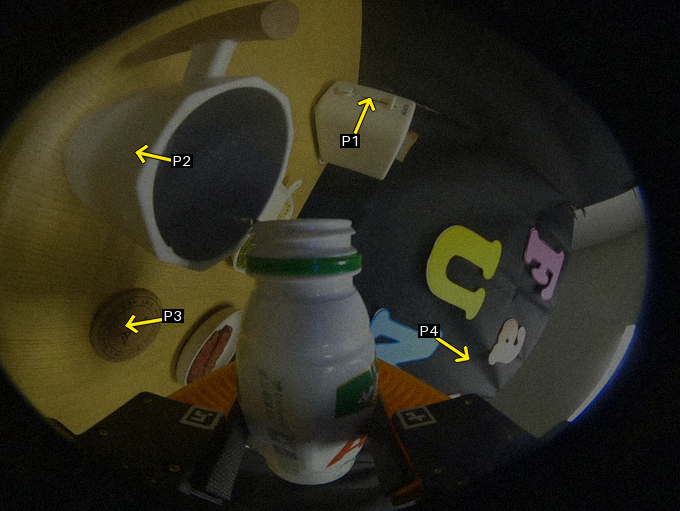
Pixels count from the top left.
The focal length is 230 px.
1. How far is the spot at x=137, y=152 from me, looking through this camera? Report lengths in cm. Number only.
3.6
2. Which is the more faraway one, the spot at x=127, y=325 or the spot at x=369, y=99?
spot at x=369, y=99
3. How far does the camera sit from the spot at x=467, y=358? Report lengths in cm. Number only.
71.1
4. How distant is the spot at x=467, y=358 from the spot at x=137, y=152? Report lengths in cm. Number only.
98.9
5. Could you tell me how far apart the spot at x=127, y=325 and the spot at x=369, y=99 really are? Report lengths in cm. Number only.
48.4
